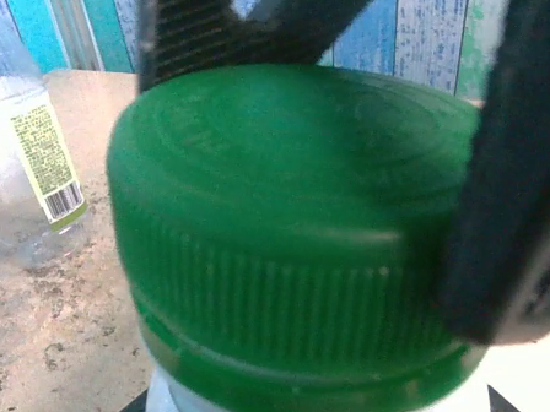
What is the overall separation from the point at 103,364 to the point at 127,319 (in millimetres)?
35

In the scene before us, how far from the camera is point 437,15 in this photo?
56.8 centimetres

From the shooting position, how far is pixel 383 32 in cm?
60.1

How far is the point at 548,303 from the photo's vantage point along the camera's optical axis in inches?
1.41

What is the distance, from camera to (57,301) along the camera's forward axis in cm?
32.3

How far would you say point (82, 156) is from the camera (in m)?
0.49

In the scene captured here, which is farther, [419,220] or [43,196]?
[43,196]

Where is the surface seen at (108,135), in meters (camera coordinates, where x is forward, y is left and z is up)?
(0.528, 0.176, 0.074)

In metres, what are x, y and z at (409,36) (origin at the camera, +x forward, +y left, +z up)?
(0.593, -0.167, 0.211)

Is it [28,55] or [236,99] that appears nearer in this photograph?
[236,99]

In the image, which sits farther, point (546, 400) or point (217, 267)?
point (546, 400)

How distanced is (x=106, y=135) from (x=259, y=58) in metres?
0.50

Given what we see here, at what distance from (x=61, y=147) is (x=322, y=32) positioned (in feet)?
0.97

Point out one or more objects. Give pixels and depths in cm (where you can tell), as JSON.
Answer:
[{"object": "tall clear bottle", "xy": [5, 142]}, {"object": "large dark green cap", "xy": [286, 216], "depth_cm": 3.8}]

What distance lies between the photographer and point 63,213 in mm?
340

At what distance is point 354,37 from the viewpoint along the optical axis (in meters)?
0.62

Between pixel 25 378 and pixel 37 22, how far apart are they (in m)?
0.59

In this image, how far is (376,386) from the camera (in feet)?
0.15
